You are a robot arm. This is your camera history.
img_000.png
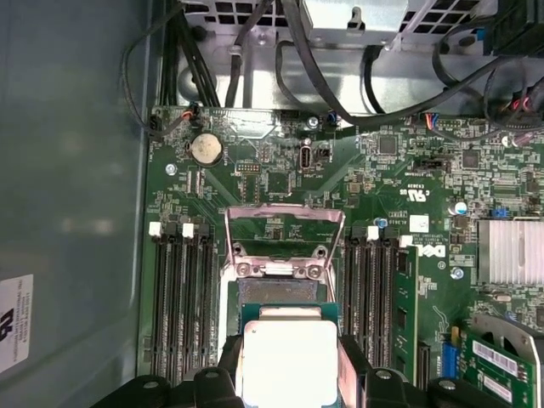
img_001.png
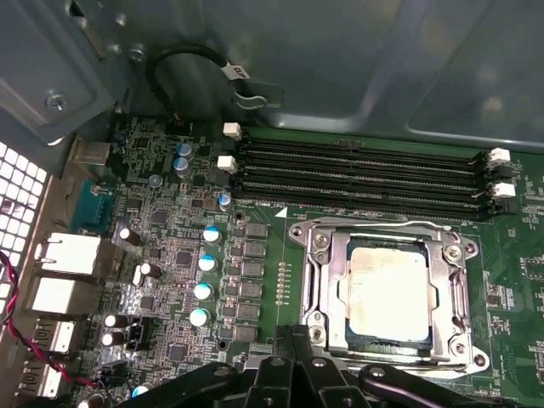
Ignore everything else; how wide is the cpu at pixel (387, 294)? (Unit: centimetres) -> 4.5 cm
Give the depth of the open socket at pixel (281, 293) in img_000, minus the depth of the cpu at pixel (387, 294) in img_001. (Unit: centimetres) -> 5.1 cm
